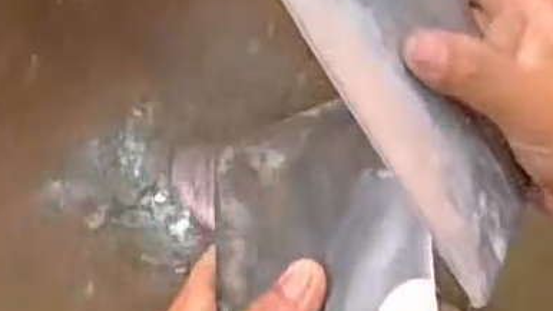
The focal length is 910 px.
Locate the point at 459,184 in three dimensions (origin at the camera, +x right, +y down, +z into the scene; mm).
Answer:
(73, 11, 358)

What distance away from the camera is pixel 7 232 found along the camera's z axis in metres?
1.66

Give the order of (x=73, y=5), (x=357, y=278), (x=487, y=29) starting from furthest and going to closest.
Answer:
(x=73, y=5) → (x=487, y=29) → (x=357, y=278)

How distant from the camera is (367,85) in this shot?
0.34 metres

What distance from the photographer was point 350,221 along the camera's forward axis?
0.36 m

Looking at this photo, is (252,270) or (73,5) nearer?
(252,270)

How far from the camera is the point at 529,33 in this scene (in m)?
0.38

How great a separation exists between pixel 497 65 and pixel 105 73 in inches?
51.58

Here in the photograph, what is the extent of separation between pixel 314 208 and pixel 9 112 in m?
1.33

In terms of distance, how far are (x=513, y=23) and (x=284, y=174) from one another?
0.380 feet

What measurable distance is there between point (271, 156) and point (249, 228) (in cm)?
3.2

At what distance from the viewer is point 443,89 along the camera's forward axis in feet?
1.17

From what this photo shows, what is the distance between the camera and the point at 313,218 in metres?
0.37

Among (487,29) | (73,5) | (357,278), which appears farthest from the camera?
(73,5)

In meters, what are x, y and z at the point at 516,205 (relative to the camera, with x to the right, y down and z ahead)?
(0.100, 0.021, 0.373)

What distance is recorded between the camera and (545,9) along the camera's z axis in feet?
1.22

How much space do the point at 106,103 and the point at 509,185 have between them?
130.0cm

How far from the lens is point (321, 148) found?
37.6cm

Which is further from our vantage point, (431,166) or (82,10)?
(82,10)

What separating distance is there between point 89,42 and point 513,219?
131.6cm

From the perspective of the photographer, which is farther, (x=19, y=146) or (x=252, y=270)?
(x=19, y=146)

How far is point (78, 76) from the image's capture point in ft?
5.28

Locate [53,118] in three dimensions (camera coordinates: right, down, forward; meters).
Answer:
(-0.382, -0.063, 1.620)
